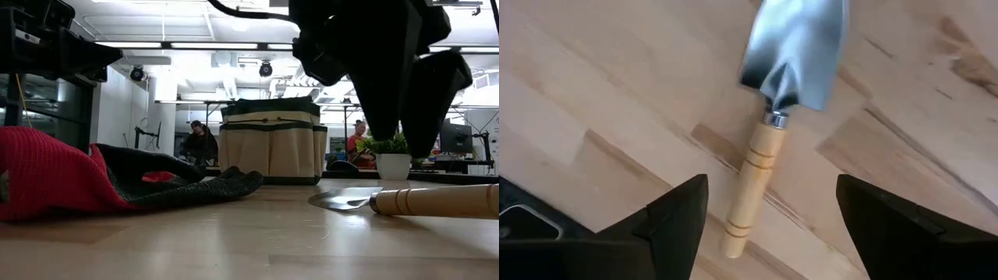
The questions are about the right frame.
Find the left/right offset of the silver metal blade seen at 801,48 relative to the tips of the gripper.

It's 1.3 cm right.

Along the gripper's pointing direction, would the silver metal blade seen at 801,48 lie beyond a 7.1 cm advance? (Y/N)

N

